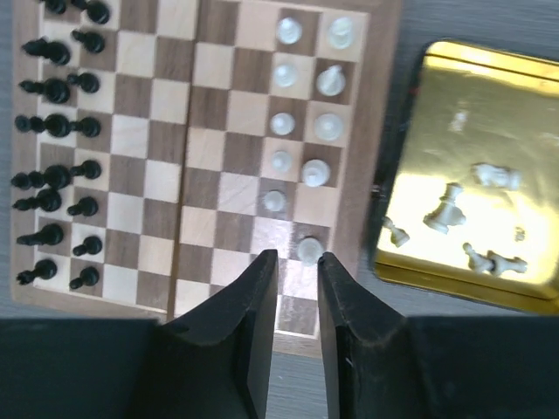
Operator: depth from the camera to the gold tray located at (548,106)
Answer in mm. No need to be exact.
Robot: about 274 mm
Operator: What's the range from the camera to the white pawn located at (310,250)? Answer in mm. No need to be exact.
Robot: about 289 mm
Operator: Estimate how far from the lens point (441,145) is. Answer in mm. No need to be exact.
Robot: about 289 mm
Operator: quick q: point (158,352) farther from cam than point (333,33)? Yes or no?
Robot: no
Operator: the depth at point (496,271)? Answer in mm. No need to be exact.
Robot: about 291 mm
